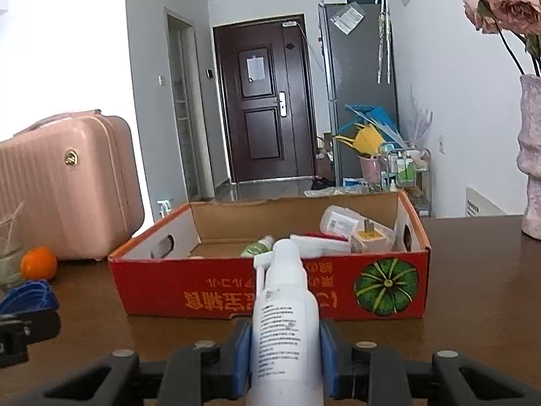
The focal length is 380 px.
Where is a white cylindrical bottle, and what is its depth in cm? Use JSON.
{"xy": [285, 398], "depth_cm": 10.2}
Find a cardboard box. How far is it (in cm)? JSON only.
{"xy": [184, 268], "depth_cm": 35.0}
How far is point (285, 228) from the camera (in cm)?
55.4
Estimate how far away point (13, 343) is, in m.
0.13
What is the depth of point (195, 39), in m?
3.68
